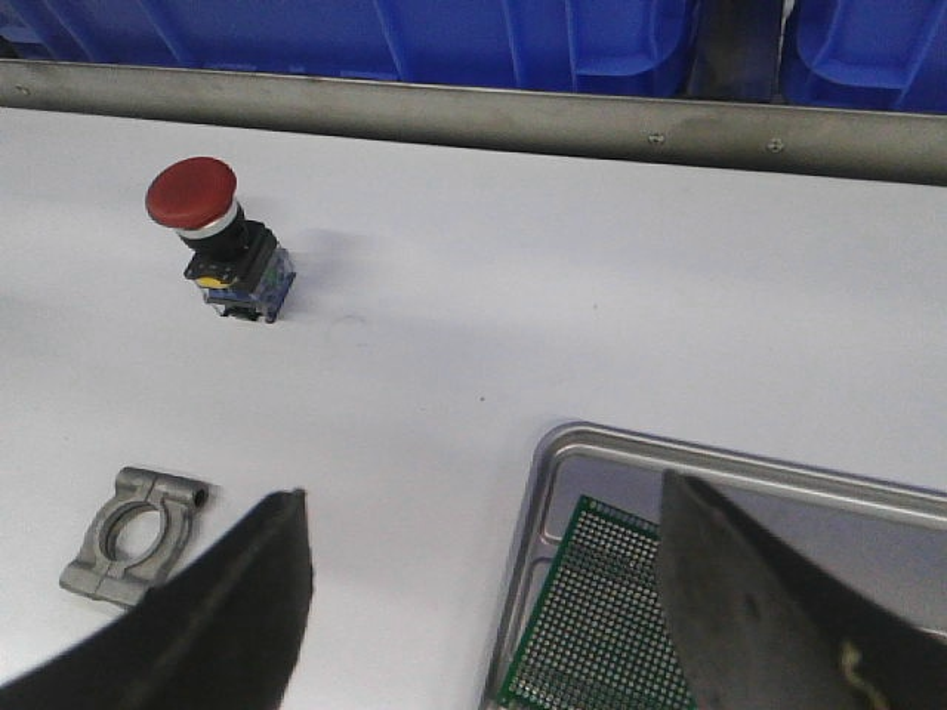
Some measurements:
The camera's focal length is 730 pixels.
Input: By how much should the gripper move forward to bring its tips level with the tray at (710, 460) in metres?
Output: 0.146
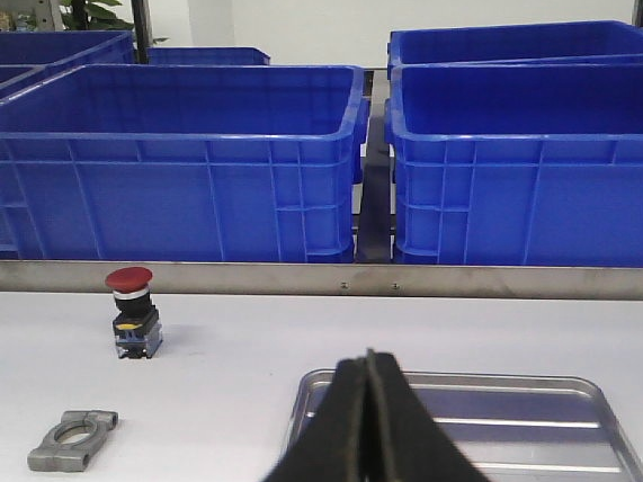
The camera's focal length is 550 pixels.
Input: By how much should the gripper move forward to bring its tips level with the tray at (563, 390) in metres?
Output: 0.278
